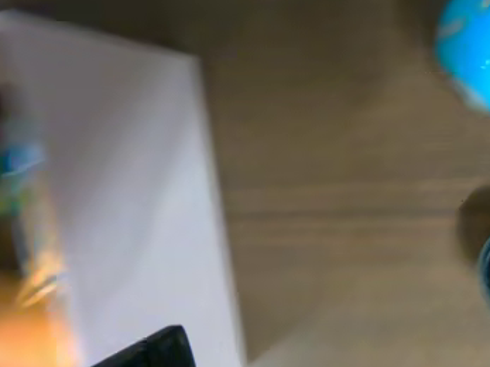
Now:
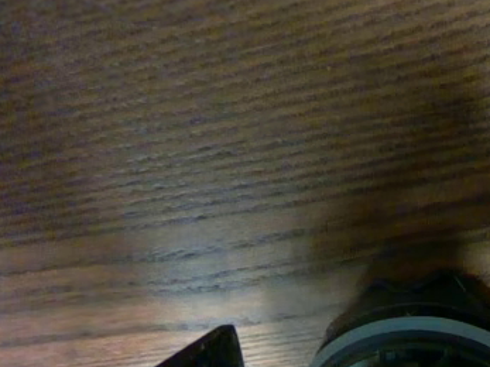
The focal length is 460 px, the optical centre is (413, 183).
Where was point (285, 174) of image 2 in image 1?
[481, 164]
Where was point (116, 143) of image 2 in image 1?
[409, 142]
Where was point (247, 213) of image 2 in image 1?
[459, 180]
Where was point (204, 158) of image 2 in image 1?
[446, 153]
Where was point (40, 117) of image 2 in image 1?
[378, 128]
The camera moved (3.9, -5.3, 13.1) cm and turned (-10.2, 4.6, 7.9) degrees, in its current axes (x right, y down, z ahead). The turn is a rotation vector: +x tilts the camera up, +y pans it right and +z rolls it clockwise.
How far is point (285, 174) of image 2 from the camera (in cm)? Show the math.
Same point in image 1: (481, 164)
Lens distortion: small
Without the rotation = (481, 164) rotated by (10.2, -4.6, -7.9) degrees = (436, 74)
Parallax in x = 436 − 285 = 151 px
Pixels from centre = 436 − 413 = 23 px
Depth = (focal length × move right − pixels from centre × move ahead) ÷ parallax = (460 × 3.9 − 23 × 13.1) ÷ 151 = (1794 − 301.3) ÷ 151 = 1492.7 ÷ 151 = 9.9 cm
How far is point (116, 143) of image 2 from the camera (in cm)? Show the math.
Same point in image 1: (409, 142)
Lens distortion: small
Without the rotation = (409, 142) rotated by (10.2, -4.6, -7.9) degrees = (360, 61)
Parallax in x = 360 − 116 = 244 px
Pixels from centre = 360 − 413 = -53 px
Depth = (focal length × move right − pixels from centre × move ahead) ÷ parallax = (460 × 3.9 − (-53) × 13.1) ÷ 244 = (1794 − (-694.3)) ÷ 244 = 2488.3 ÷ 244 = 10.2 cm
